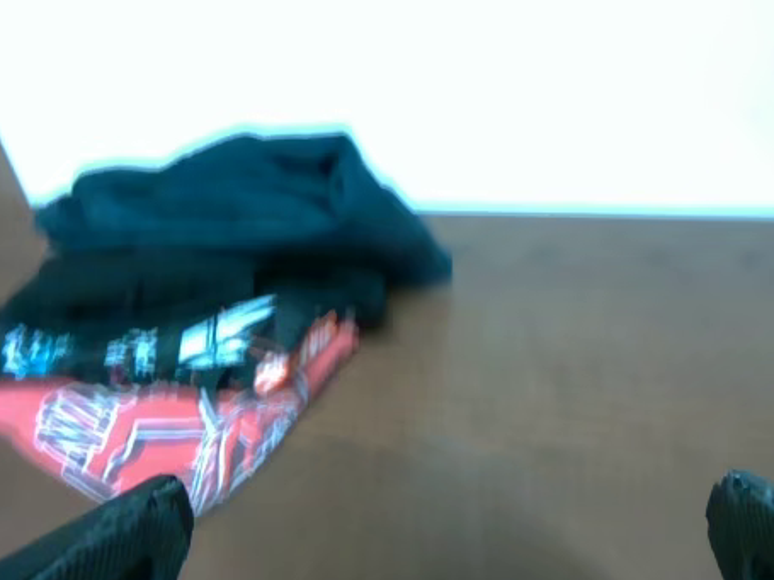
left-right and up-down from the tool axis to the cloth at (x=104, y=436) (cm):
20 to the left and 13 down
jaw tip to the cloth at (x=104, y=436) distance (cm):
30
